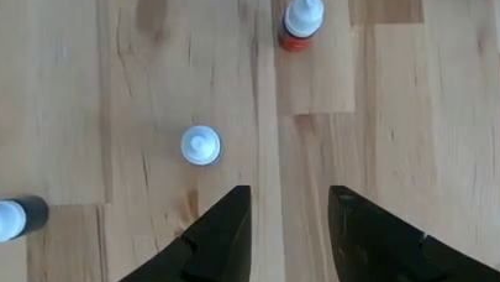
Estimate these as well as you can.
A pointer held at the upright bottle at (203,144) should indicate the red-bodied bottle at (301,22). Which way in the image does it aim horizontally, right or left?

right

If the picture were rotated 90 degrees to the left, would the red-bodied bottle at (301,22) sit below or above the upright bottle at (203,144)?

above

